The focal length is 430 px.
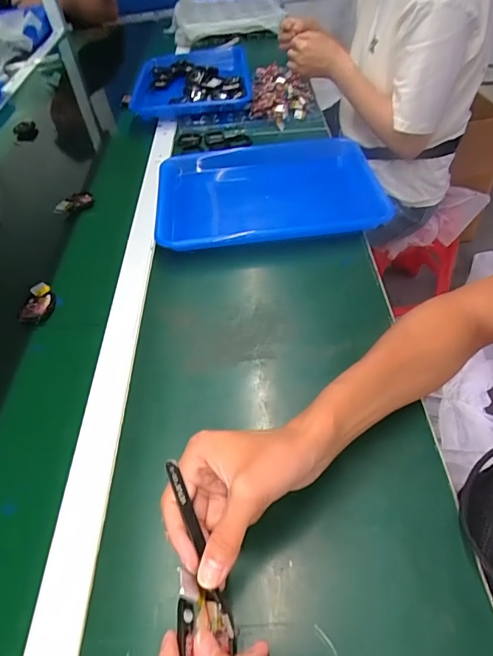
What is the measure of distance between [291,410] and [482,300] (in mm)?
211

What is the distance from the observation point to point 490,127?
4.217ft

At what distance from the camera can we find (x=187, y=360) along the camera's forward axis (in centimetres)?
47.4

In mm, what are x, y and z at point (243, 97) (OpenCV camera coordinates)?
(-5, -453, 848)

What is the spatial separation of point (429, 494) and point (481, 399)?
727mm

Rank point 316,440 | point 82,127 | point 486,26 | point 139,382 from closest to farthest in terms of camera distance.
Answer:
point 316,440 → point 139,382 → point 486,26 → point 82,127

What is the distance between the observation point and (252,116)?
84.6cm

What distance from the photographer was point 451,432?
0.93 meters

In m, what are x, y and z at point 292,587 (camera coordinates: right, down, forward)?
(0.035, 0.195, 0.323)

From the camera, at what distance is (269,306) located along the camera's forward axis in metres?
0.52

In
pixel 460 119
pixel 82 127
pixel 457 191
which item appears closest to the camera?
pixel 460 119

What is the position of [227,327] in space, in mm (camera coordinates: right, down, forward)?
(-22, 0, 509)

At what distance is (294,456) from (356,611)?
11.9cm

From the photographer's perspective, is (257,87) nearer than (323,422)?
No

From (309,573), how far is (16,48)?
4.978 ft

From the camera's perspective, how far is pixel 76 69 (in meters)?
1.51

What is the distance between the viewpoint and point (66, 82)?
152.1 centimetres

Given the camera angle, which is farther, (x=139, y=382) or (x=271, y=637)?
(x=139, y=382)

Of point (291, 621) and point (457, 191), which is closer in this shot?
point (291, 621)

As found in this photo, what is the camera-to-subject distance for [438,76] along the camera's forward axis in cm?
73.9

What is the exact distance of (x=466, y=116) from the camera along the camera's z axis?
879mm

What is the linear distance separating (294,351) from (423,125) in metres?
0.60

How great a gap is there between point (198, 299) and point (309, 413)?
0.26 metres
